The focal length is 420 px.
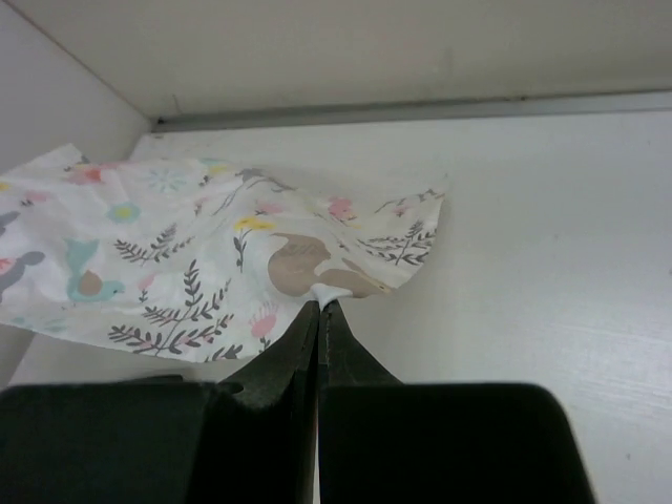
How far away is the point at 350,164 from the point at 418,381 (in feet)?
0.935

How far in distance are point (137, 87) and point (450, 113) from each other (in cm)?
55.6

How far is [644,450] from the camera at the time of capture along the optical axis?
0.984ft

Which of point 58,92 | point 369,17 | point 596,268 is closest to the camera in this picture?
point 596,268

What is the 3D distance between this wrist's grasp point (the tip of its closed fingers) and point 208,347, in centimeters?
11.4

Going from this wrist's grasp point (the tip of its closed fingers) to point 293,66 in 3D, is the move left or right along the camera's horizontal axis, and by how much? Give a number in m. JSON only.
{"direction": "left", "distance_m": 0.056}

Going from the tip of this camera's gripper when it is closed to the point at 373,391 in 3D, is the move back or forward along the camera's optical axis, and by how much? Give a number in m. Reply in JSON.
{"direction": "back", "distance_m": 0.116}

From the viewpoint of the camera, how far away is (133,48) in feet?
2.080

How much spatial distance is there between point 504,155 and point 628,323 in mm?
205

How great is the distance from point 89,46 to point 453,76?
22.57 inches

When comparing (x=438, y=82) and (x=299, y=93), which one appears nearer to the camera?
(x=438, y=82)

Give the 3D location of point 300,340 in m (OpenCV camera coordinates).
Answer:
(-0.009, 0.021, 0.102)

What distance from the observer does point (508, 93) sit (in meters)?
0.495

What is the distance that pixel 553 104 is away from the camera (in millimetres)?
452

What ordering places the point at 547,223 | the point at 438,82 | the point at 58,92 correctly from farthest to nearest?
the point at 58,92 > the point at 438,82 > the point at 547,223

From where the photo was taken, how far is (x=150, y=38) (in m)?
0.600

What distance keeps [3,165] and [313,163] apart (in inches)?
19.26

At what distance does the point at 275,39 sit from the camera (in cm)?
53.4

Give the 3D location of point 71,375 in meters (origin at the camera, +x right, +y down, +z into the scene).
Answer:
(-0.385, 0.174, 0.594)

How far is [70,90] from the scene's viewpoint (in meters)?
0.699

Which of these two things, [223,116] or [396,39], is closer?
[396,39]

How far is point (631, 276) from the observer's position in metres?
0.349

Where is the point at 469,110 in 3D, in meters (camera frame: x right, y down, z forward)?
(0.158, -0.173, 0.496)

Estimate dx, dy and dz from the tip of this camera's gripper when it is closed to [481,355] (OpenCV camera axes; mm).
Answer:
(134, 71, 222)

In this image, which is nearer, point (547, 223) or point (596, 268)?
point (596, 268)

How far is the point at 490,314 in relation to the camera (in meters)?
0.383

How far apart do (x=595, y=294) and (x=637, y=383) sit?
0.076 metres
